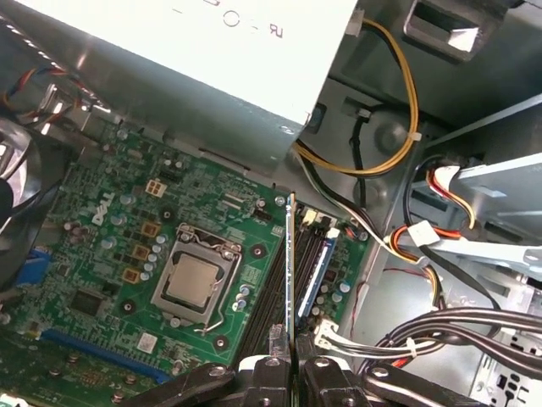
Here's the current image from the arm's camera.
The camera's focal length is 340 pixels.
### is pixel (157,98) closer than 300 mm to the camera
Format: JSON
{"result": true}

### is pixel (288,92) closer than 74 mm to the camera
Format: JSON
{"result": false}

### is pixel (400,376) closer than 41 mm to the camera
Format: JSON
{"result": false}

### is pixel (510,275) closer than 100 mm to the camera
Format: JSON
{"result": false}

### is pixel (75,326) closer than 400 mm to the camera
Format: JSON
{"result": true}

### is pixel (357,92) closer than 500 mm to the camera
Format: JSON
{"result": true}

